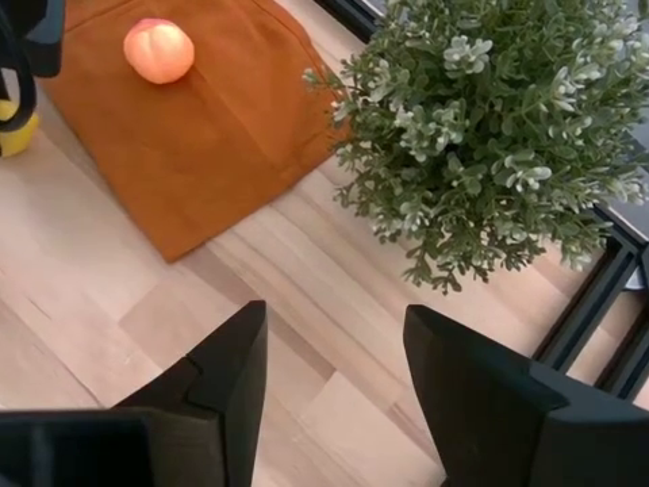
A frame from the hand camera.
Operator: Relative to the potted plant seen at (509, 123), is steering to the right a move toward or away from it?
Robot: Toward
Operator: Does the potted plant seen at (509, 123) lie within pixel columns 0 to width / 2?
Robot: No
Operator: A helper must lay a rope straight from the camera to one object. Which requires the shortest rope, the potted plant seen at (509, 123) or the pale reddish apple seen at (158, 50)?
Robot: The potted plant
